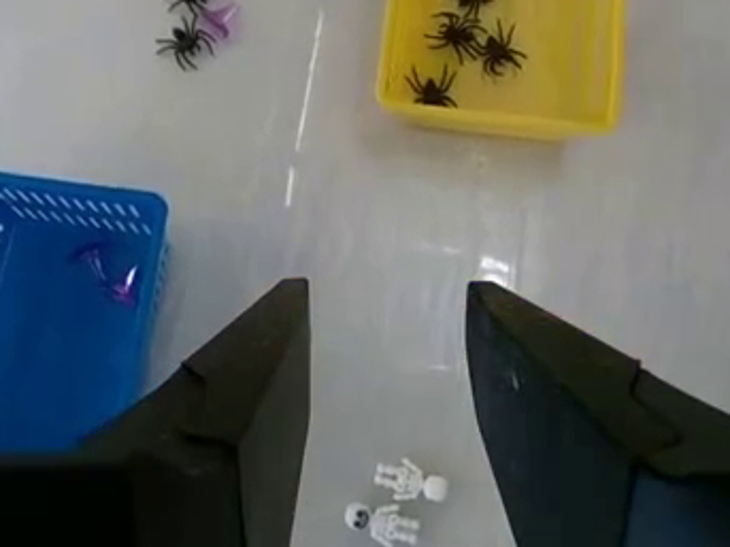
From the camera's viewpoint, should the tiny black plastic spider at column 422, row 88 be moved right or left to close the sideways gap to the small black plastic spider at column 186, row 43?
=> Left.
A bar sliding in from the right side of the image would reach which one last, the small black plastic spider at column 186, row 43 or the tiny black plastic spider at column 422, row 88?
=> The small black plastic spider.
